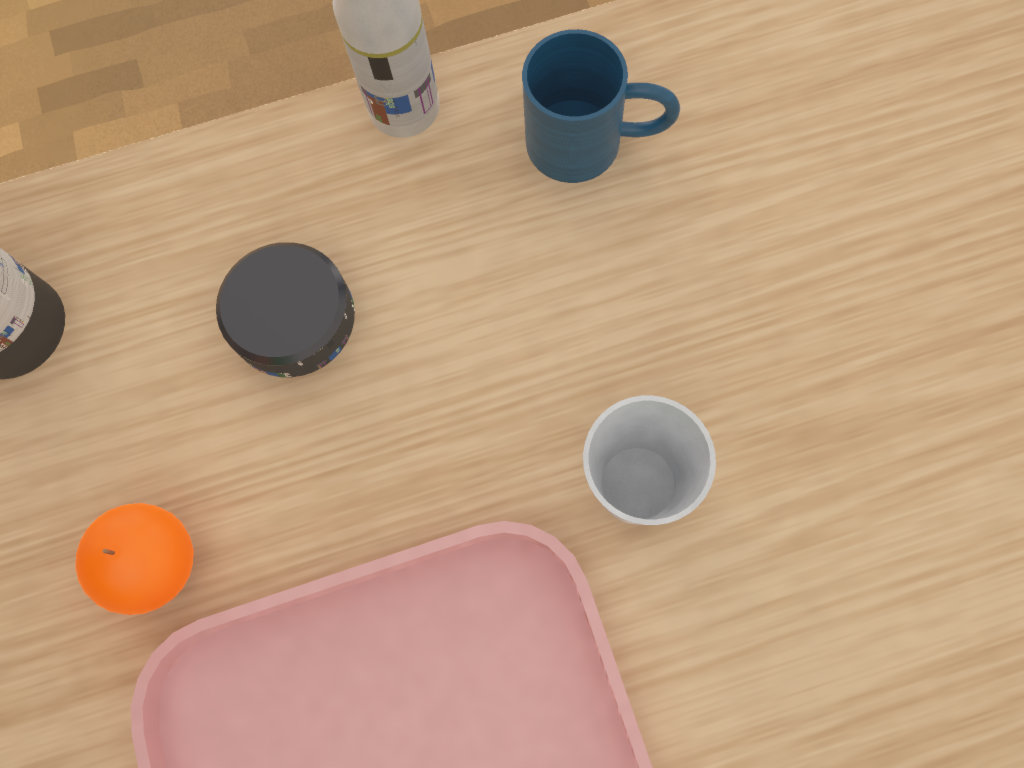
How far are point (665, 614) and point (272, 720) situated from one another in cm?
24.4

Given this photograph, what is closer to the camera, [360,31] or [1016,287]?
[360,31]

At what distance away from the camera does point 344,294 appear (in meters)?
0.61

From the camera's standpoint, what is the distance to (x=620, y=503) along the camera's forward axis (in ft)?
1.93

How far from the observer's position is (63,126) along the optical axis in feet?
4.97

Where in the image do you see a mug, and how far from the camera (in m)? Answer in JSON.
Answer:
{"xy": [582, 89], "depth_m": 0.657}

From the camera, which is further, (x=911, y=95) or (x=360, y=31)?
(x=911, y=95)

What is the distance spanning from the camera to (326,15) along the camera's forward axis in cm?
155.3

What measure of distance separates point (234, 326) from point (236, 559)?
0.15 metres

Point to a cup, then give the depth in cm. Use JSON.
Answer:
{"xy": [649, 460], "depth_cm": 59.5}

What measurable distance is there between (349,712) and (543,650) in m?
0.12

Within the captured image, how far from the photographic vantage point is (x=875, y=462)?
0.59 meters

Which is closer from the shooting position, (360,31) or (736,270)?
(360,31)

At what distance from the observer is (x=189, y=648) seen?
57.6cm

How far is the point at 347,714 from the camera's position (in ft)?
1.84

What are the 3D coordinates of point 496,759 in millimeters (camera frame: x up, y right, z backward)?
(-219, -9, -550)

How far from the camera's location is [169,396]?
62.6 centimetres

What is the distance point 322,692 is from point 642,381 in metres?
0.28

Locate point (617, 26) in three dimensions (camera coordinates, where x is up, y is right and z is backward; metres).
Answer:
(0.262, 0.077, -0.691)
